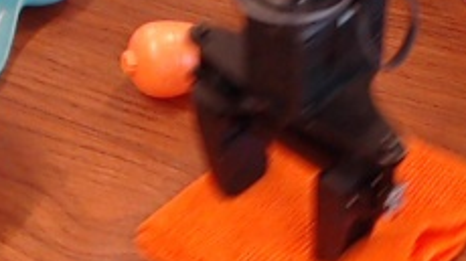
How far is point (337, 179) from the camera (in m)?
0.431
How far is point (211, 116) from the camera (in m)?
0.467
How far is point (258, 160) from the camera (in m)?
0.502
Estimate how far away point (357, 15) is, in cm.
42.7
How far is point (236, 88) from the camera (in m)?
0.472
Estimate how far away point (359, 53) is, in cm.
44.0
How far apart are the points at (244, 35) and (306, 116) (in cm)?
5.4
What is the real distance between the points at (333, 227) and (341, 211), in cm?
1.1
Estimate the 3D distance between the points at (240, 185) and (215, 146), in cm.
3.0
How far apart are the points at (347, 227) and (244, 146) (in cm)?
6.7
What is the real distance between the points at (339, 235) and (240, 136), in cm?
6.5
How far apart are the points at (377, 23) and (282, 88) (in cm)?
4.2
